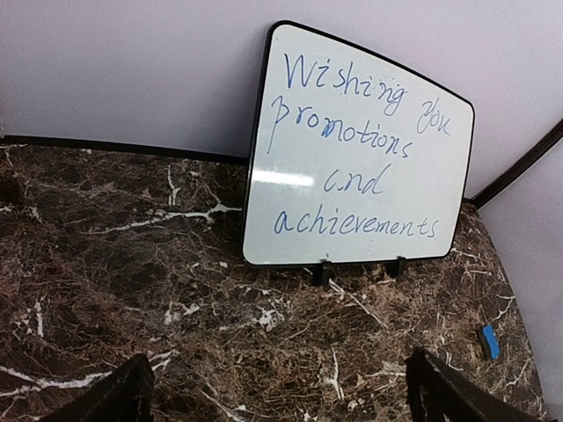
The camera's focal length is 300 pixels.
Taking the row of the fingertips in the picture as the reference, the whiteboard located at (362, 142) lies above it.
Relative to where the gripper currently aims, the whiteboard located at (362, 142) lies 0.112 metres to the right and 0.017 metres up.
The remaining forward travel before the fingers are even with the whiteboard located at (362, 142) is 0.320 metres.
